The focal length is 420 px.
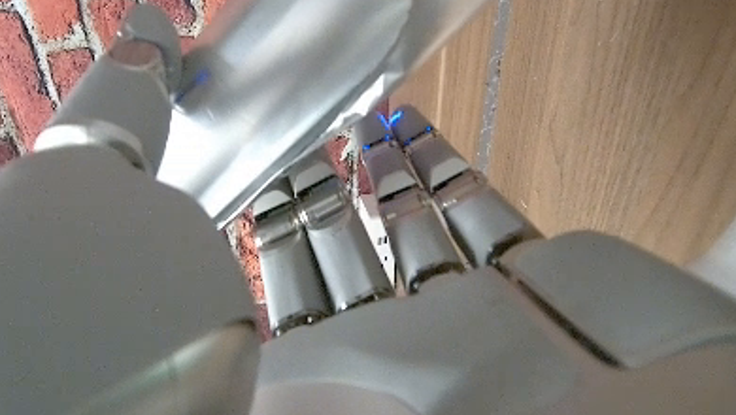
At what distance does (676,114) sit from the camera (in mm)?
227

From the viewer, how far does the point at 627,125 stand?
0.254 meters

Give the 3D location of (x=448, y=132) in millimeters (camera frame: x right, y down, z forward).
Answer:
(82, -74, 463)

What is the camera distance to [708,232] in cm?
22.1

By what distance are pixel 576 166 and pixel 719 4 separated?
0.108 m

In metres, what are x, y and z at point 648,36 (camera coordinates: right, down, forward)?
(0.140, -0.080, 0.235)

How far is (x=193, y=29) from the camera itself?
524 mm

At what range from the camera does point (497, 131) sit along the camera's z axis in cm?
37.6

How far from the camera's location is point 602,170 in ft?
0.897

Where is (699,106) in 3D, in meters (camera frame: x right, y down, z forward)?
(0.150, -0.043, 0.217)

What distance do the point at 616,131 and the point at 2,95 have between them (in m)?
0.663

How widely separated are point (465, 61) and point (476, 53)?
0.077 feet

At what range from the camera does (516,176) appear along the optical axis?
35.7cm

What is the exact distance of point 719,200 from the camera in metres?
0.215

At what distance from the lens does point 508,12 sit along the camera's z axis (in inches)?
13.31

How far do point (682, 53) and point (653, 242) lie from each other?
89 millimetres
